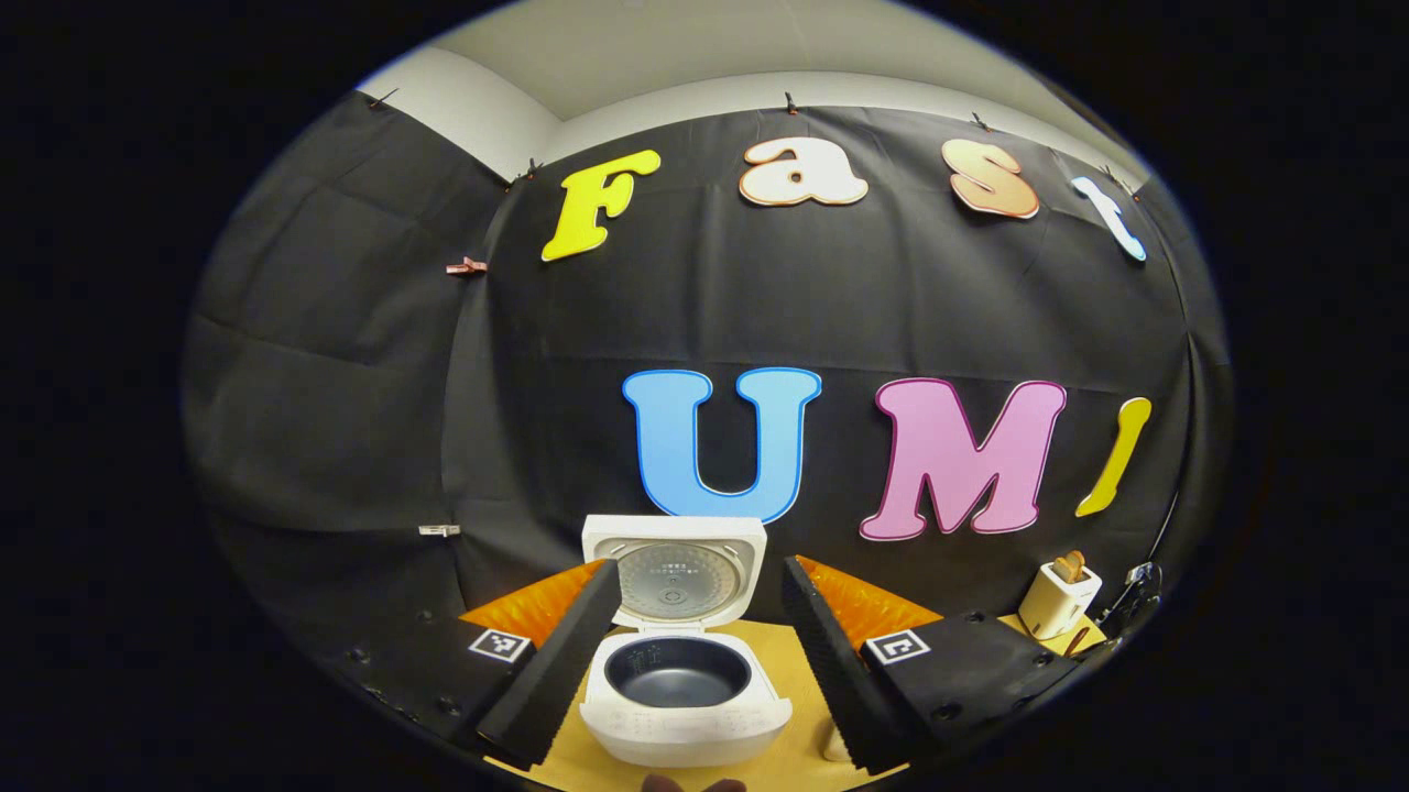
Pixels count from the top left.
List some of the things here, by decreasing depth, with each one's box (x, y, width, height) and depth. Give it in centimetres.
- yellow letter F: [542, 150, 118, 112], 64.2 cm
- blue letter U: [622, 367, 199, 157], 59.0 cm
- bread slice: [459, 559, 145, 90], 8.9 cm
- bread slice: [796, 556, 146, 96], 8.7 cm

